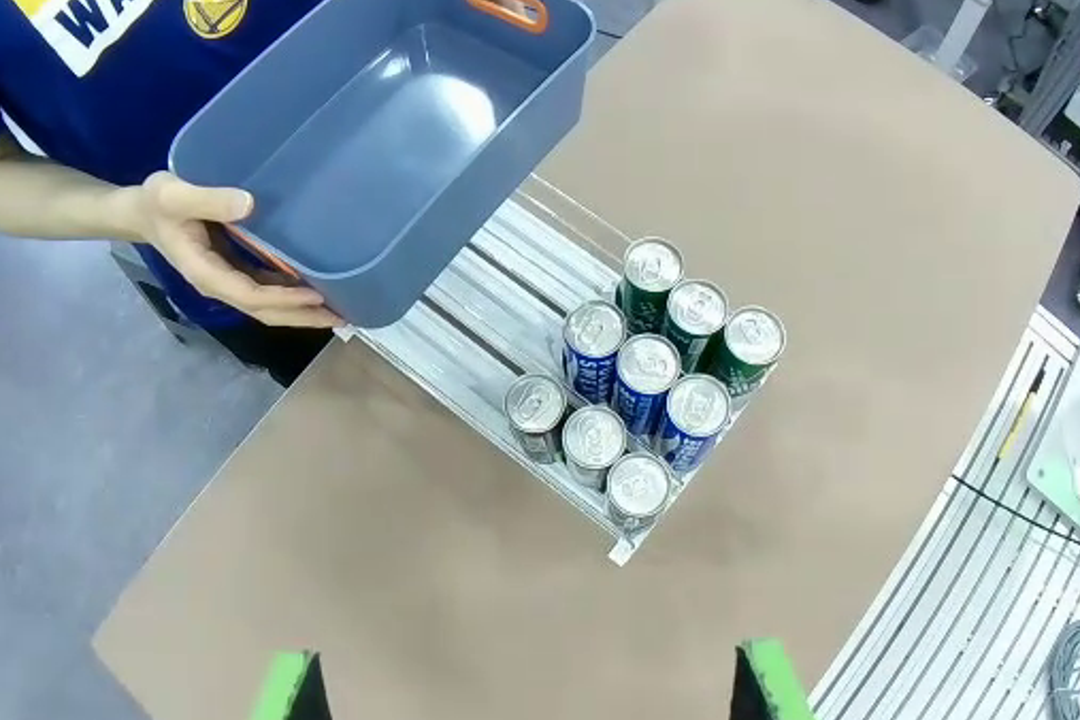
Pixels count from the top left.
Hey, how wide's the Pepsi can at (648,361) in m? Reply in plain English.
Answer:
For the Pepsi can at (648,361), the width is 0.042 m.
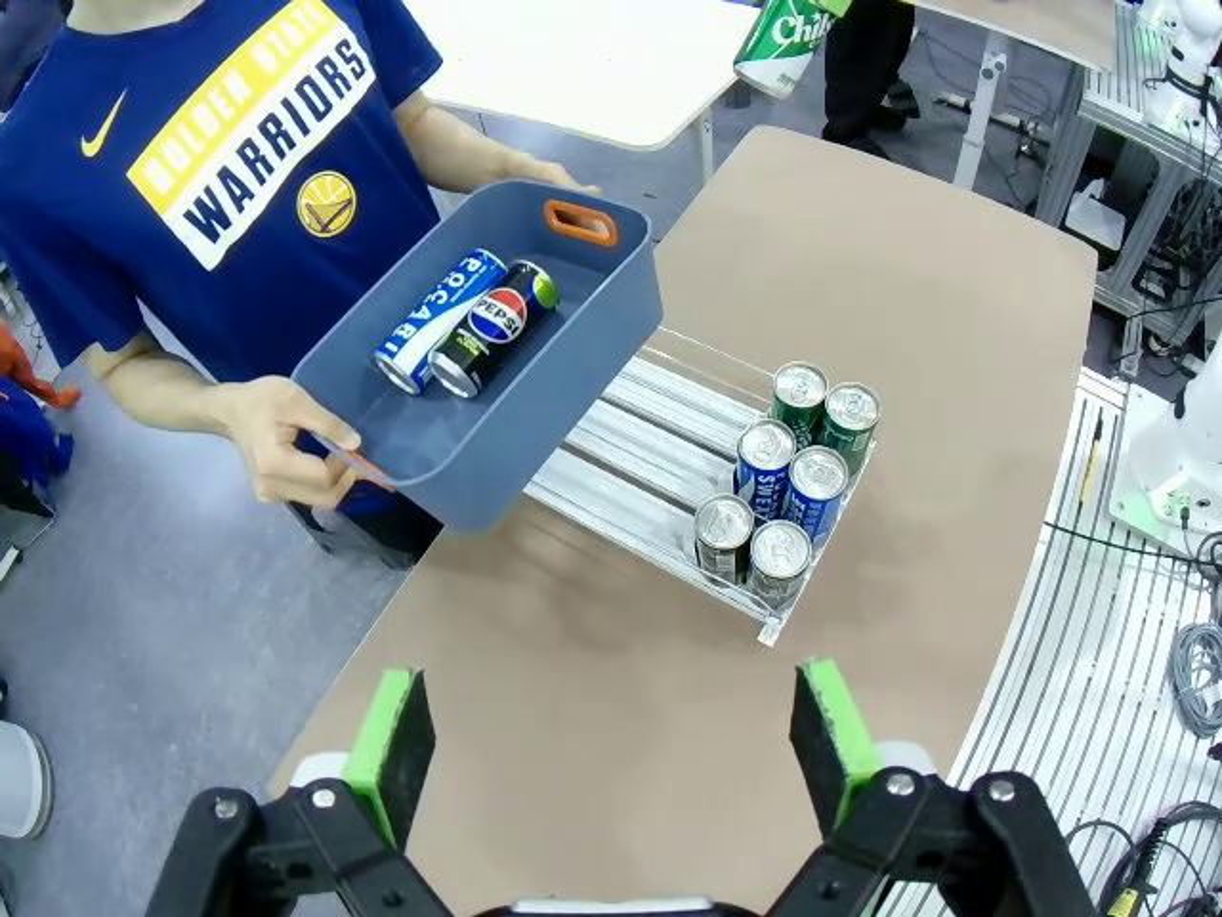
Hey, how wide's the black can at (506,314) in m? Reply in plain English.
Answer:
For the black can at (506,314), the width is 0.051 m.
